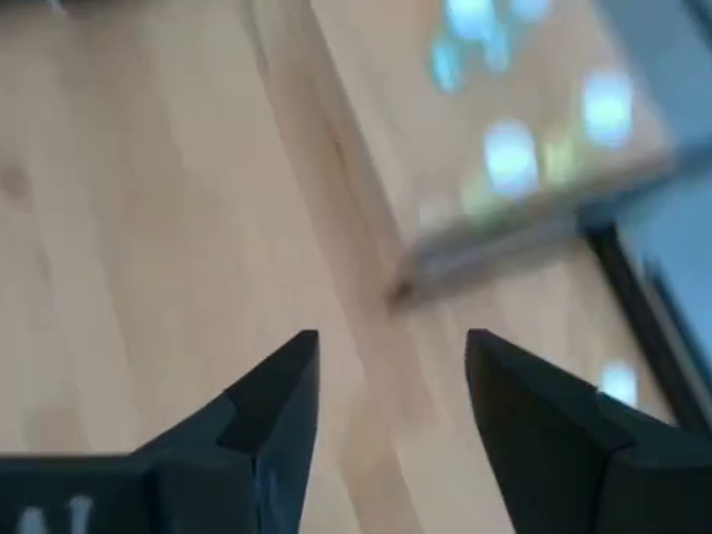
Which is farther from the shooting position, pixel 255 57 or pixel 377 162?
pixel 255 57

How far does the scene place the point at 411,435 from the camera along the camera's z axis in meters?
0.416

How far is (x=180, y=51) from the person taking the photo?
487mm

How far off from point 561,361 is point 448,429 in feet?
0.400

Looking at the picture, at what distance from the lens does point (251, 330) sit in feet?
1.400

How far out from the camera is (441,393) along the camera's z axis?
1.395 ft

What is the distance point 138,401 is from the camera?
40.6 cm

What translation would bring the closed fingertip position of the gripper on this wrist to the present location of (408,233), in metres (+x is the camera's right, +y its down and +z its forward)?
(0.024, -0.039, 0.191)

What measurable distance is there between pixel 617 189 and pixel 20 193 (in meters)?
0.505

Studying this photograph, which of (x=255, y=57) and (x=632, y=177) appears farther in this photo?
(x=255, y=57)

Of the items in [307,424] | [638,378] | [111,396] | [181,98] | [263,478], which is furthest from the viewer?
[181,98]

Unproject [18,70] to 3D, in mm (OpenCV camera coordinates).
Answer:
(-341, -198, 471)

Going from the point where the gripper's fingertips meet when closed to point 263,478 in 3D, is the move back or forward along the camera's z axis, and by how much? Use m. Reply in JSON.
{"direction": "back", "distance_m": 0.052}

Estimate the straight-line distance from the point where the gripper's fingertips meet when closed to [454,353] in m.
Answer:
0.340

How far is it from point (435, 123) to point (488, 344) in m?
0.255

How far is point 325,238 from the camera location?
451 millimetres

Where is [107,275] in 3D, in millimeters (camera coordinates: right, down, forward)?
(-226, 7, 429)

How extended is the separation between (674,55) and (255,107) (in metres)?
1.403

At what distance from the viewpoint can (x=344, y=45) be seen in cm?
33.0

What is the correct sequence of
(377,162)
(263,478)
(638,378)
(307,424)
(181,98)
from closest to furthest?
(263,478) < (307,424) < (377,162) < (638,378) < (181,98)

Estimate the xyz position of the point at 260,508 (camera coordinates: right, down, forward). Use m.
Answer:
(-0.012, 0.029, 0.057)

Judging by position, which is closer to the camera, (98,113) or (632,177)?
(632,177)

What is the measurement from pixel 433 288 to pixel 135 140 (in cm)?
32.2

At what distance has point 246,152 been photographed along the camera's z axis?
46.6 cm

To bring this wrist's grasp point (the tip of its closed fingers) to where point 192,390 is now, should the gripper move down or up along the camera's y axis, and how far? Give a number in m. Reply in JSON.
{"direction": "down", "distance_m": 0.089}

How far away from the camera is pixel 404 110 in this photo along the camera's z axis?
321mm

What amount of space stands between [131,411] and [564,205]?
1.236ft
